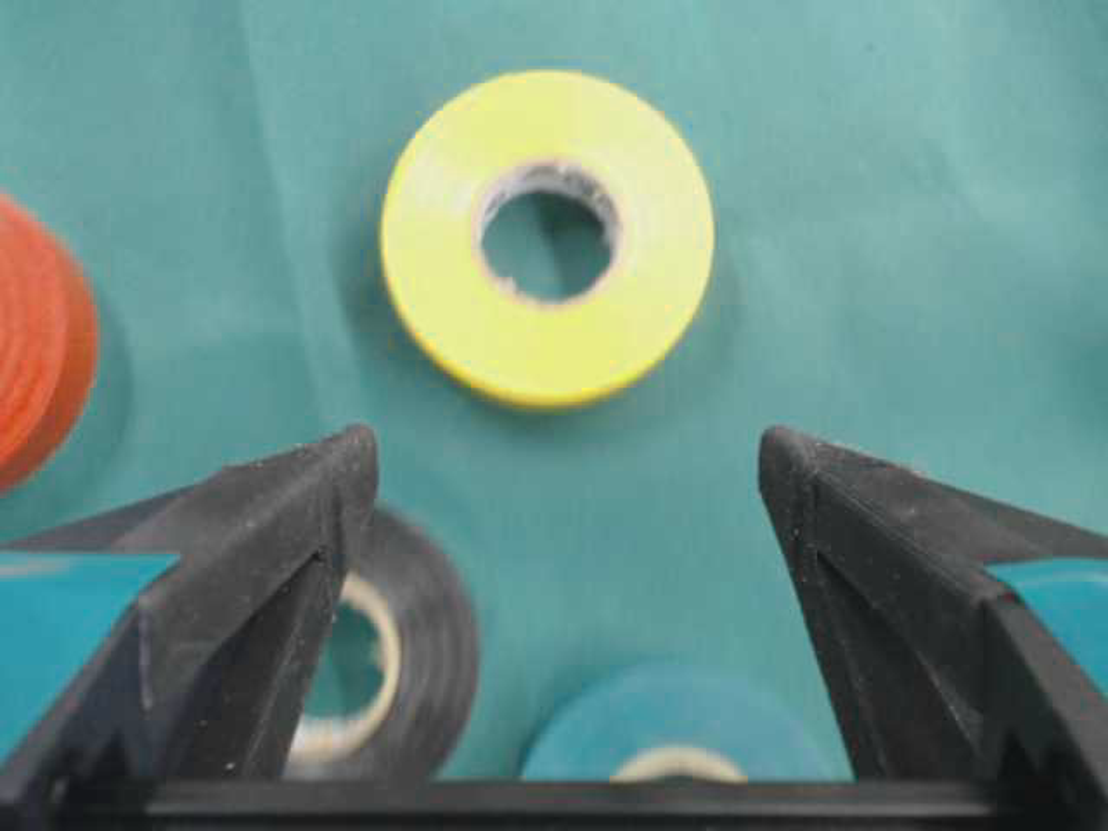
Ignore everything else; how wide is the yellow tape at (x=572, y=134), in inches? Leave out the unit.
2.9
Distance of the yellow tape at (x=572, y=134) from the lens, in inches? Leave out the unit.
9.8
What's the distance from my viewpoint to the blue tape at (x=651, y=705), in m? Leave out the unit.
0.234
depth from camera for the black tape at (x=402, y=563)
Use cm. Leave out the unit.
23.5
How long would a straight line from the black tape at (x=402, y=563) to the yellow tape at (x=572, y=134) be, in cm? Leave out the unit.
10.3
